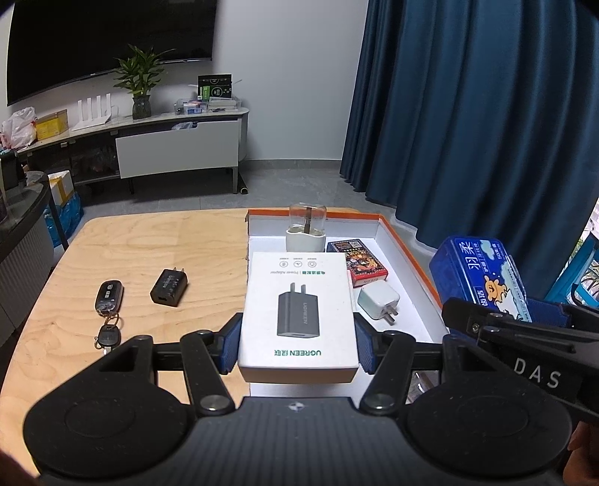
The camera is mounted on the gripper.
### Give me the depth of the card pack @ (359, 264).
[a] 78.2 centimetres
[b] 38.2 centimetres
b

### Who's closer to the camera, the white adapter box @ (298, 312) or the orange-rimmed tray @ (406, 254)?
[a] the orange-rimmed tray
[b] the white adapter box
b

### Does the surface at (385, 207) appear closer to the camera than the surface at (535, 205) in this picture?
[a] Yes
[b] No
b

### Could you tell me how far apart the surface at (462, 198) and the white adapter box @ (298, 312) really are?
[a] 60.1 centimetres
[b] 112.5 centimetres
b

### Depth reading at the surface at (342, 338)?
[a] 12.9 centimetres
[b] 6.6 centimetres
a

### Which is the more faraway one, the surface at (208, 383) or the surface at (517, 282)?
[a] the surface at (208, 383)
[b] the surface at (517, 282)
b

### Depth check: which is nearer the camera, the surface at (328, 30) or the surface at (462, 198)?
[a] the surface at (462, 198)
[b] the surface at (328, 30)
a

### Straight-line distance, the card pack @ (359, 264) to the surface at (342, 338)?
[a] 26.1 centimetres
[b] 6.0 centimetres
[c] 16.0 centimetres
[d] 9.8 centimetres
a

